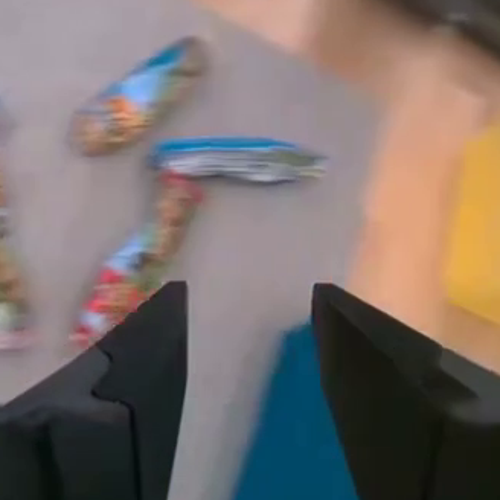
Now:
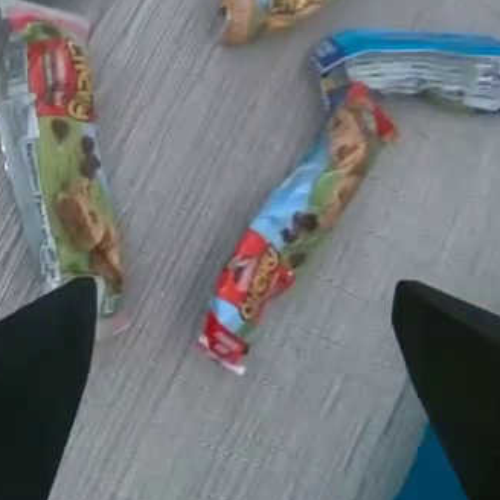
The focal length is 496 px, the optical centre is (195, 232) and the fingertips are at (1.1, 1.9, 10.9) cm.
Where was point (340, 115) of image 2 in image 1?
[163, 191]
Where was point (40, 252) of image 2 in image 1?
out of view
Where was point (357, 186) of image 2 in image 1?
[184, 233]
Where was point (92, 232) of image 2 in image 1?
[1, 273]
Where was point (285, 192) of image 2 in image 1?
[131, 240]
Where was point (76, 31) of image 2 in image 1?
out of view
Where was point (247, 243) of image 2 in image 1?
[104, 273]
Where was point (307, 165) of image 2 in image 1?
[148, 223]
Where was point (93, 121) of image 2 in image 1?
[3, 206]
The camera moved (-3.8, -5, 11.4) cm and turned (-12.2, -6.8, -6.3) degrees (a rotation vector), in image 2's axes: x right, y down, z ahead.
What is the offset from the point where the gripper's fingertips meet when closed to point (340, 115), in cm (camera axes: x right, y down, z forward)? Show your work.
In image 1: (163, 191)
Lens distortion: small
With the camera's turn undone = (163, 191) rotated by (12.2, 6.8, 6.3) degrees = (233, 81)
Parallax in x = 233 − 340 = -107 px
Pixels from centre = 233 − 195 = 38 px
Depth = (focal length × move right − pixels from centre × move ahead) / parallax = (496 × (-3.8) − 38 × 11.4) / (-107) = (-1884.8 − 433.2) / (-107) = -2318 / (-107) = 21.7 cm
Right of the camera = (x − centre x) × depth / focal length = (340 − 195) × 21.7 / 496 = 6.3 cm
Down from the camera = (y − centre y) × depth / focal length = (115 − 232) × 21.7 / 496 = -5.1 cm
Offset = (right, down, depth) − fingertips = (6.3, -5.1, 21.7) − (1.1, 1.9, 10.9) = (5.2, -7.0, 10.8) cm
Is that point where the fingertips would close? no
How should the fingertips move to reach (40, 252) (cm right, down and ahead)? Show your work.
In image 1: out of view, so can't triangulate
Depth ≈ 18.5 cm
Right of the camera = (x − centre x) × depth / focal length = (40 − 195) × 18.5 / 496 = -5.8 cm
Down from the camera = (y − centre y) × depth / focal length = (252 − 232) × 18.5 / 496 = 0.7 cm
Offset = (right, down, depth) − fingertips = (-5.8, 0.7, 18.5) − (1.1, 1.9, 10.9) = (-6.9, -1.2, 7.6) cm
Is that point where the fingertips would close? no
